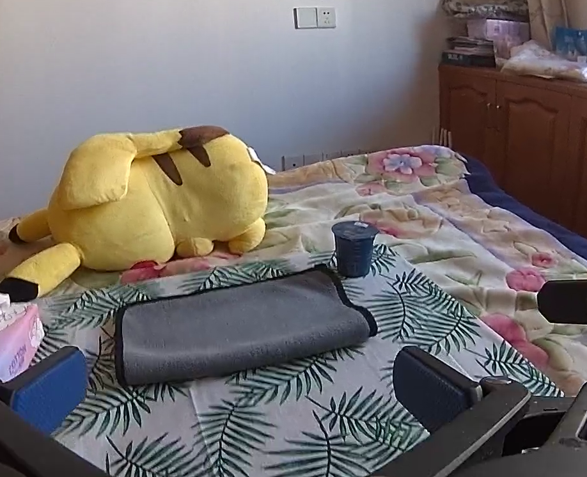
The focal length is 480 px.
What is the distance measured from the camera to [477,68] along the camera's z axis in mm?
1738

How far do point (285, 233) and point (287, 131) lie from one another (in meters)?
1.078

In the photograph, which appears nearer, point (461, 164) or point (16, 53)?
point (461, 164)

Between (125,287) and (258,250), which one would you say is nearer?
(125,287)

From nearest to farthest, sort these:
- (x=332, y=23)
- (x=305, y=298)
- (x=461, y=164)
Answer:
(x=305, y=298), (x=461, y=164), (x=332, y=23)

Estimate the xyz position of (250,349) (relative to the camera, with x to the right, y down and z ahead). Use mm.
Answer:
(-45, 120, 506)

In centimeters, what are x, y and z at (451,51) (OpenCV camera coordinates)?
(69.9, -80.4, 188.2)

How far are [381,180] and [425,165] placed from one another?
138mm

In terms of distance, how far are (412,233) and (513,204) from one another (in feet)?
1.019

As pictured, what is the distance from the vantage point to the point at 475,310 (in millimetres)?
635

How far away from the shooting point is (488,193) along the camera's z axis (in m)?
1.071

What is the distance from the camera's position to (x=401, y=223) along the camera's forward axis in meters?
0.915

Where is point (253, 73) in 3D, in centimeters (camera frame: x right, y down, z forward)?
(-14.5, -63.4, 175.0)

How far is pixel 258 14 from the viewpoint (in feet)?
5.461

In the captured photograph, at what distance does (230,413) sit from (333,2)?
67.64 inches

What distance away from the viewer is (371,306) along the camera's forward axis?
2.028ft

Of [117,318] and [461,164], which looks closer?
[117,318]

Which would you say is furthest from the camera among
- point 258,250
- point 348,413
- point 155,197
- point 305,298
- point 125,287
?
point 258,250

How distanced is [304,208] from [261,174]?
0.191 meters

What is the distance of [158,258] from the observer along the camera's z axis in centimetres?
77.2

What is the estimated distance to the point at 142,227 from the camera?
2.444 feet

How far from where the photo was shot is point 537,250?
789 millimetres

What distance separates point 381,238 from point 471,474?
31.56 inches
